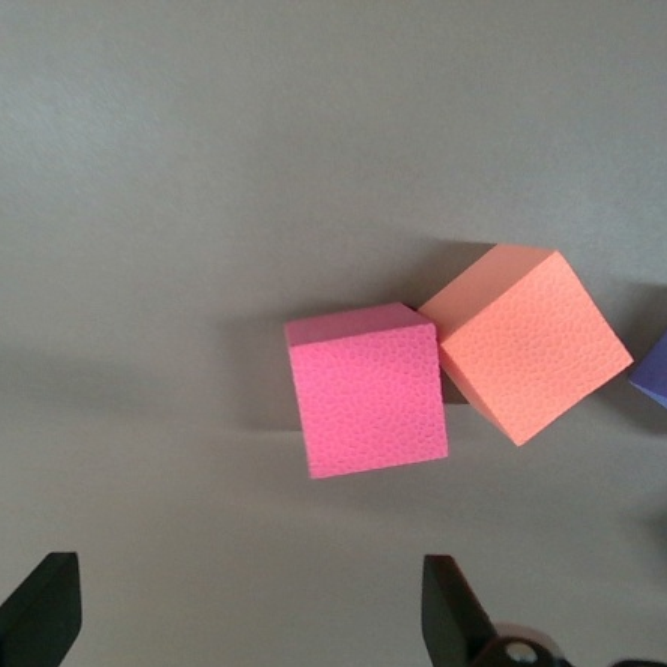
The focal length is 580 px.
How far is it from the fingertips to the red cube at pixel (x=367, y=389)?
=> 10.5 centimeters.
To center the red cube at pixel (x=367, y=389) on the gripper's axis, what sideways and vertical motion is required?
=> Right: 4.4 centimeters, then up: 4.5 centimeters.
